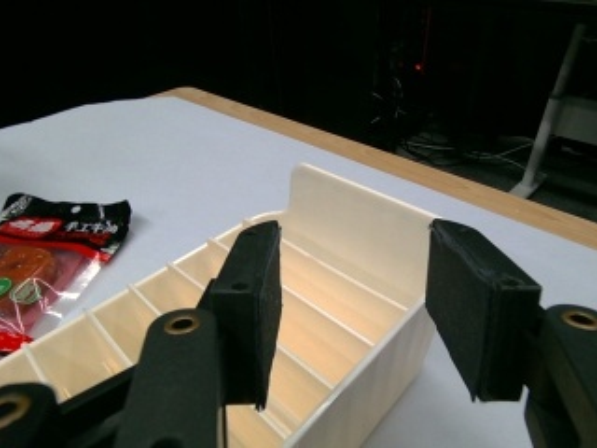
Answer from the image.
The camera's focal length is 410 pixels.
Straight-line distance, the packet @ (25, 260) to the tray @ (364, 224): 25.2 centimetres.
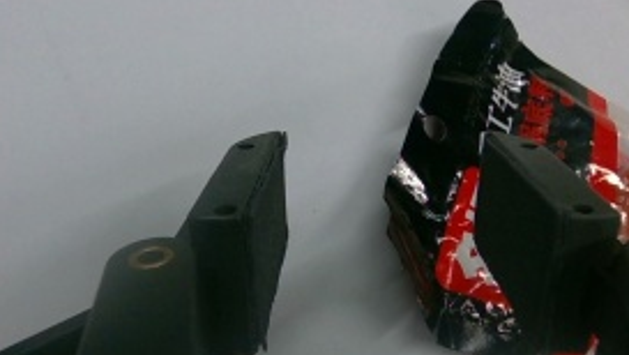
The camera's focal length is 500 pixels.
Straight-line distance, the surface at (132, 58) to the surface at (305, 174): 6.1 centimetres.
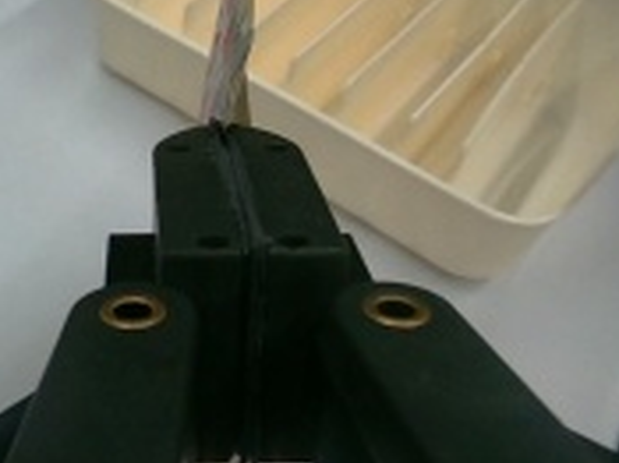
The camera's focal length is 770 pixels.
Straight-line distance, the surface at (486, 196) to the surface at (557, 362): 7.9 centimetres.
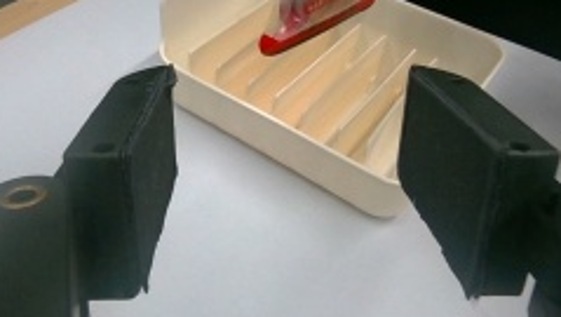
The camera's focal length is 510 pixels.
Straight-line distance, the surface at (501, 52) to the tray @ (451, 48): 3.8 centimetres.
